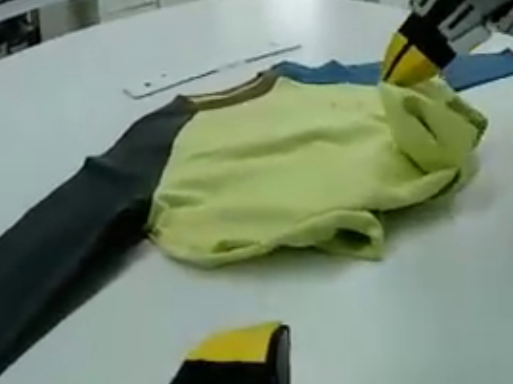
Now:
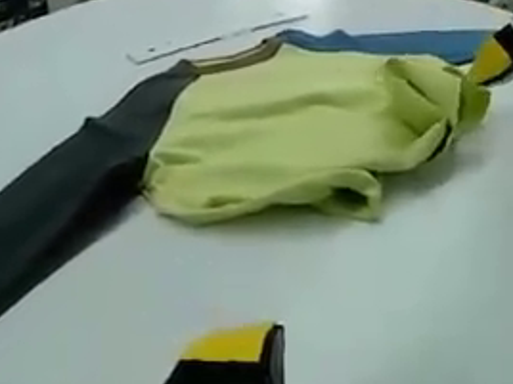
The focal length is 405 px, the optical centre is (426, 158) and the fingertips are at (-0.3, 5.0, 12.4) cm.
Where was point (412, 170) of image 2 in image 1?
[413, 207]
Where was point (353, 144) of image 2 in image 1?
[353, 182]
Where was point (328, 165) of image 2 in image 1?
[330, 206]
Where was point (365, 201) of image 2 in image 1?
[368, 241]
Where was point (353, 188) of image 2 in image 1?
[355, 229]
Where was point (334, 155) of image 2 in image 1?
[335, 195]
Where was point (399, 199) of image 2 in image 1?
[401, 236]
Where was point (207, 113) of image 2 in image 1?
[207, 152]
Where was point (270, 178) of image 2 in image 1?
[275, 220]
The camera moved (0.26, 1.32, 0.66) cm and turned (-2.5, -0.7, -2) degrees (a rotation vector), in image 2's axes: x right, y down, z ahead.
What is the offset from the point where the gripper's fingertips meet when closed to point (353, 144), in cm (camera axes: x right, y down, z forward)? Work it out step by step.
In image 1: (353, 182)
Lens distortion: small
Without the rotation = (353, 182) rotated by (2.5, 0.7, 2) degrees = (358, 162)
Disparity in y = 162 - 144 = 18 px
Pixels from centre = 162 - 158 = 4 px
Depth = (focal length * move down - pixels from centre * move ahead) / disparity = (405 * 1.32 - 4 * 0.66) / 18 = (534.6 - 2.64) / 18 = 531.96 / 18 = 29.6 cm
Right of the camera = (x - centre x) * depth / focal length = (353 - 426) * 29.6 / 405 = -5.3 cm
Down from the camera = (y - centre y) * depth / focal length = (144 - 158) * 29.6 / 405 = -1.0 cm
Offset = (right, down, depth) - fingertips = (-5.3, -1.0, 29.6) - (-0.3, 5.0, 12.4) = (-5.0, -6.0, 17.2) cm
Would the fingertips close on that exact spot? no
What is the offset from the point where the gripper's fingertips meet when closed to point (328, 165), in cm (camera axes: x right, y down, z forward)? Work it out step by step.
In image 1: (330, 206)
Lens distortion: too large to triangulate
Depth ≈ 25.0 cm
Right of the camera ≈ -6.2 cm
Down from the camera ≈ 0.4 cm
Offset = (right, down, depth) - fingertips = (-6.2, 0.4, 25.0) - (-0.3, 5.0, 12.4) = (-5.9, -4.6, 12.6) cm
Would the fingertips close on that exact spot? no
